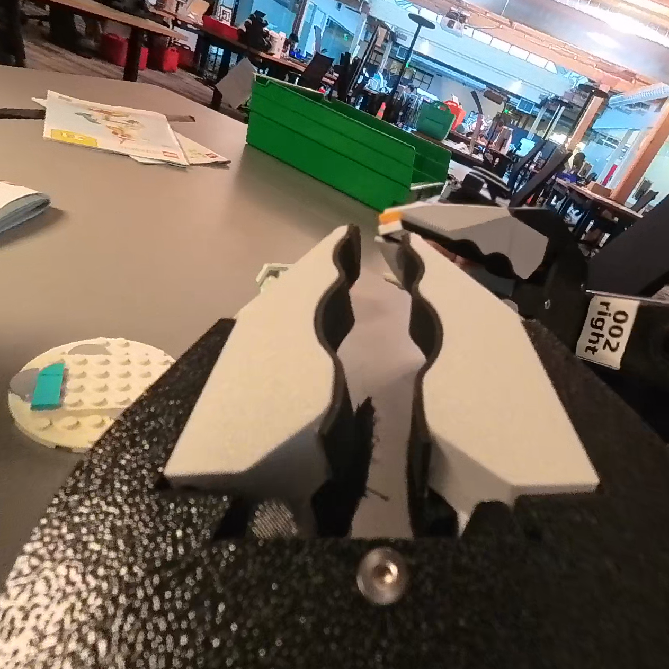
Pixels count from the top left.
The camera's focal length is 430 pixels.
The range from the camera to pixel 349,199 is 593 mm.
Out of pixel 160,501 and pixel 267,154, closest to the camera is pixel 160,501.
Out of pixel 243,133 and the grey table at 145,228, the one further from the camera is pixel 243,133.
